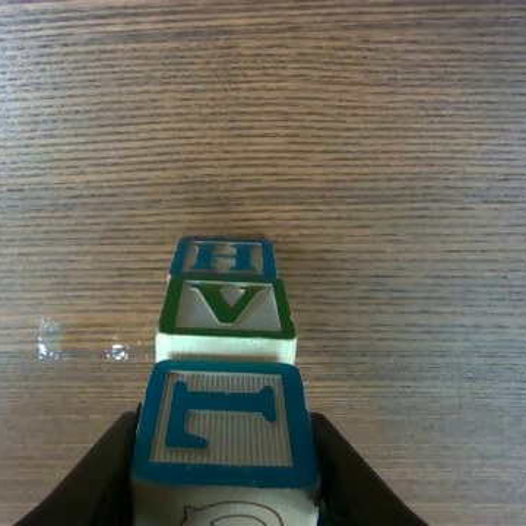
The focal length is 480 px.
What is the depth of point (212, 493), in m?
0.071
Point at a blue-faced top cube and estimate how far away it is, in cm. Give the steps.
Location: (208, 256)
Endpoints: (174, 256), (274, 258)
Size in pixels = sqrt((274 - 174)^2 + (258 - 256)^2) = 100 px
Actual size ≈ 2.9 cm
Depth = focal length * actual size / size in pixels = 480 * 2.9 / 100 = 13.9 cm
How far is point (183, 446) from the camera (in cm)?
7.6
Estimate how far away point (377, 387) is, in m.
0.178
